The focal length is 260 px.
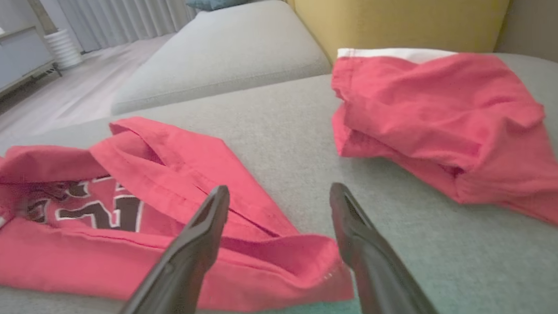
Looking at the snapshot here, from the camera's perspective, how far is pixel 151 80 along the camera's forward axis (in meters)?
0.621

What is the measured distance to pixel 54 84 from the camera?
7.828 ft

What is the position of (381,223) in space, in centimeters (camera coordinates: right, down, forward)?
(6.9, 4.5, 17.0)

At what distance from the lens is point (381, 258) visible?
2.87 inches

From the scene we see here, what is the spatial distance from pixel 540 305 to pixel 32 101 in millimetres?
2926

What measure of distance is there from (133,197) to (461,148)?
0.805 ft

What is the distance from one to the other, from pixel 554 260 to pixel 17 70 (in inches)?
126.25

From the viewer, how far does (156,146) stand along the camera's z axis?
23.2 centimetres

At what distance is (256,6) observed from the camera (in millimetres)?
1257

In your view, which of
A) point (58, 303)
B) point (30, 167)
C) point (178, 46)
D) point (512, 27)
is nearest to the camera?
point (58, 303)

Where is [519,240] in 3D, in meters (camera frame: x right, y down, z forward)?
(0.146, 0.050, 0.148)

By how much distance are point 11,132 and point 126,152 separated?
6.820ft

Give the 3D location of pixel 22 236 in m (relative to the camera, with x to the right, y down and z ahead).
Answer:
(-0.207, 0.063, 0.192)

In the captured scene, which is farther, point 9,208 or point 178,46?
point 178,46

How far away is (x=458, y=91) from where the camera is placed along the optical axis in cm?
21.5

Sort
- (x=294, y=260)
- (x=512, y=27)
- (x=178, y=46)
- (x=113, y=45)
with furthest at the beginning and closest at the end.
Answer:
(x=113, y=45) → (x=178, y=46) → (x=512, y=27) → (x=294, y=260)

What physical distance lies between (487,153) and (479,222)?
4.5cm

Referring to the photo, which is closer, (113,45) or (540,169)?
(540,169)

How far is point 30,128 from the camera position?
5.080 ft

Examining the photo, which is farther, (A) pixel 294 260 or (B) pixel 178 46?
(B) pixel 178 46

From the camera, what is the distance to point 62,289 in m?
0.161

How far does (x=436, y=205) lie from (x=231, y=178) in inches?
5.96

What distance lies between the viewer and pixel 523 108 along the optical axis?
18.8 centimetres
